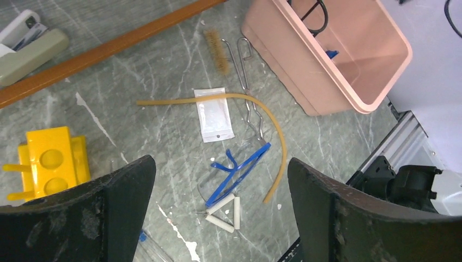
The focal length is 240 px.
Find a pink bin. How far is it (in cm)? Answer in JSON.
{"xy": [345, 83], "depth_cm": 36.9}
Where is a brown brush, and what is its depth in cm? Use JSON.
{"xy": [212, 35], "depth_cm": 44.5}
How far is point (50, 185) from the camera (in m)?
0.25
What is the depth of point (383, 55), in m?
0.49
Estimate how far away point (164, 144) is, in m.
0.39
